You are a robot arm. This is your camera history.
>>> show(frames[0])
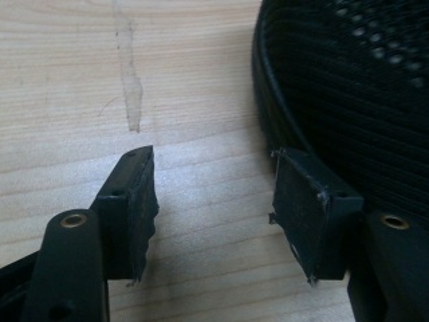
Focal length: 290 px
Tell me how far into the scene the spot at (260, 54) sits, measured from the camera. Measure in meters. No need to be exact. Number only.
0.11
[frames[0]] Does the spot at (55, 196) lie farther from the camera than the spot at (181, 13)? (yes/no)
No
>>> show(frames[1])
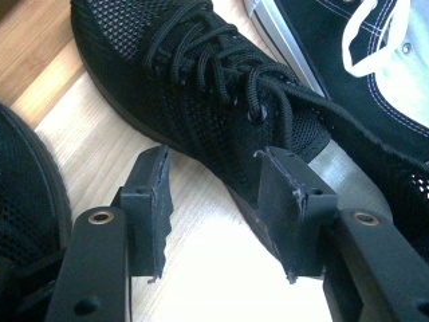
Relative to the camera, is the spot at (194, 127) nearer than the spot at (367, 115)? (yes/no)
Yes
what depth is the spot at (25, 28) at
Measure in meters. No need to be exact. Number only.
0.22
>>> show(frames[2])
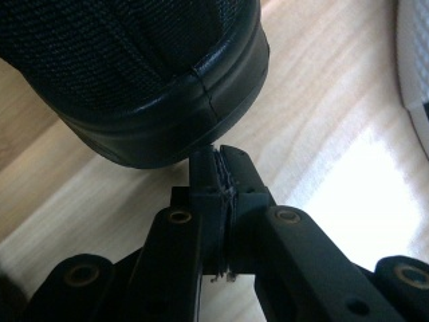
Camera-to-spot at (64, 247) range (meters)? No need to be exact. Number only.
0.12
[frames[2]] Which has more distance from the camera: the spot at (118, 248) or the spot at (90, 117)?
spot at (118, 248)
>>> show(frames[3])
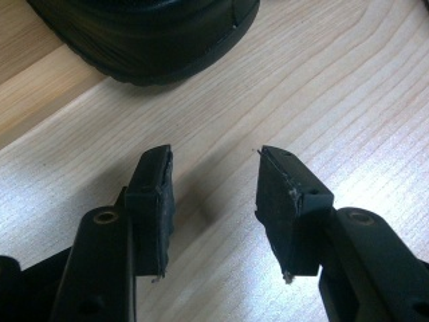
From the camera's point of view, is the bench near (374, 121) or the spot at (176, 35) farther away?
bench near (374, 121)
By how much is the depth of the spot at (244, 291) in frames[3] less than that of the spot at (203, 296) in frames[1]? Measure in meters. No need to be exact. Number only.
0.08
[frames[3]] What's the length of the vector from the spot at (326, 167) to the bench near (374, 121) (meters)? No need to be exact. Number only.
0.03
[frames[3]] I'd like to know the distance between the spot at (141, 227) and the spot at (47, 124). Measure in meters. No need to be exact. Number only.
0.09
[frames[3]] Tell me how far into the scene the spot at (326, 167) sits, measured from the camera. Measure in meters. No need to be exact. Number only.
0.14
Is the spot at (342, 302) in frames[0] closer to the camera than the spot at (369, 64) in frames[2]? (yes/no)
Yes
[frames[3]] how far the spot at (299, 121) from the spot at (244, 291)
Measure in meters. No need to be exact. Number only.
0.08
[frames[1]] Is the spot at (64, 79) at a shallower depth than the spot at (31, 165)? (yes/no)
No
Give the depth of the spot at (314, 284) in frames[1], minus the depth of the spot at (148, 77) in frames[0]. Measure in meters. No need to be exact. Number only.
0.08
